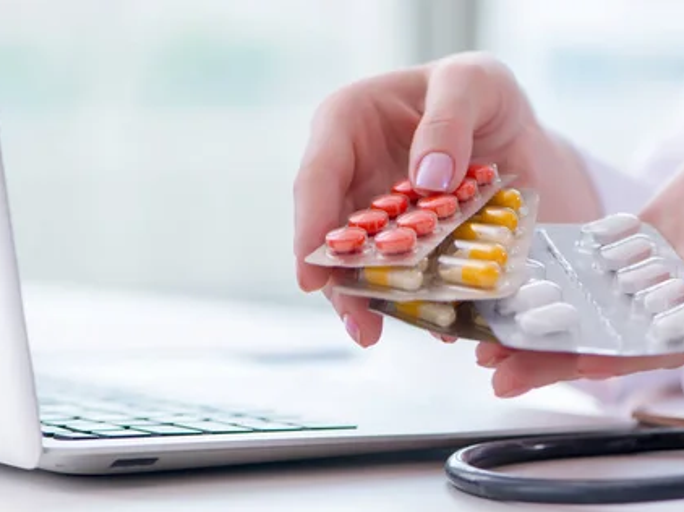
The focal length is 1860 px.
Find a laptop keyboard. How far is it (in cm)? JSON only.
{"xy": [156, 418], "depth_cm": 77.2}
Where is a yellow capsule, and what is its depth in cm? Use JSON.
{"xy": [480, 251], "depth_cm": 69.0}
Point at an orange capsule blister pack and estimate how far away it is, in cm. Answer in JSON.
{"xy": [461, 258], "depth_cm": 68.8}
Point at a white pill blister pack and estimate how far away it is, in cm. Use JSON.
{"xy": [607, 295], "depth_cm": 70.0}
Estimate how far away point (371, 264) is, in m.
0.67
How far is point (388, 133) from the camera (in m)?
0.92
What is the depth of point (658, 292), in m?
0.69
